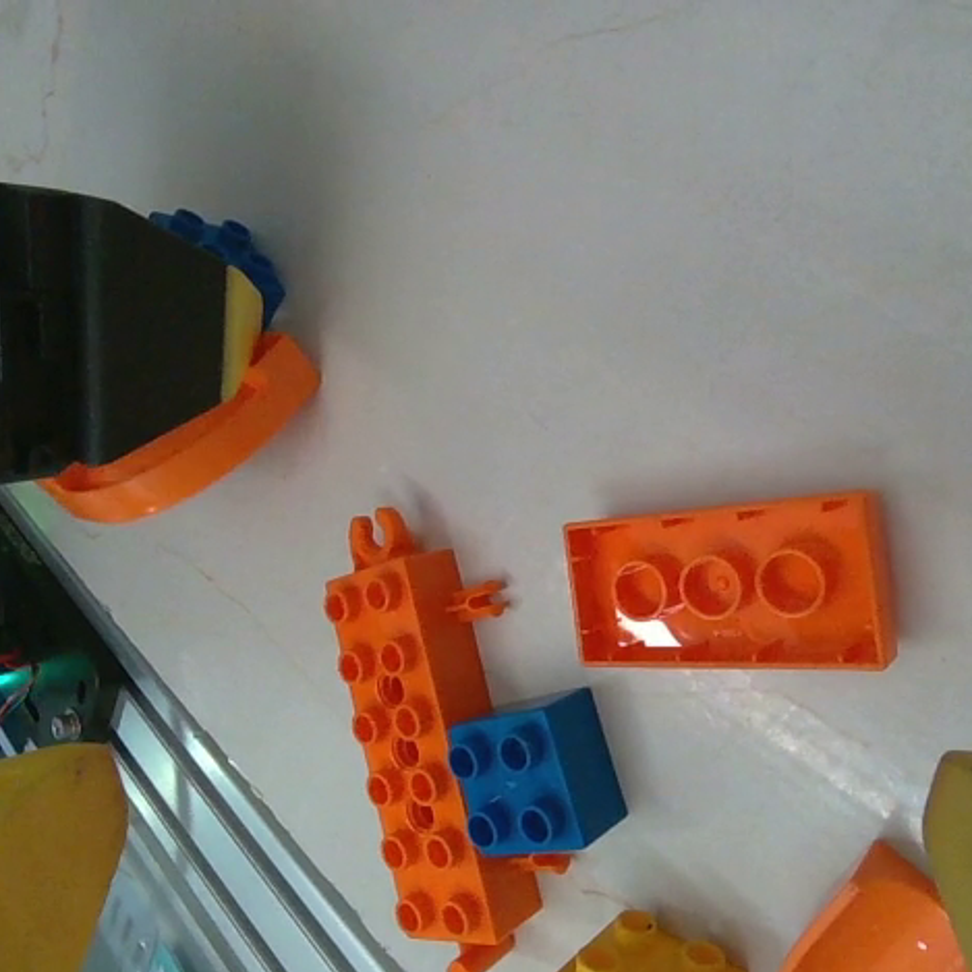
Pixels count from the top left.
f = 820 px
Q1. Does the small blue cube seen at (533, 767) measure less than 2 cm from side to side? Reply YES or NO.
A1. NO

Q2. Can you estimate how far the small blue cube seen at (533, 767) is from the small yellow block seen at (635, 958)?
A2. 4.5 cm

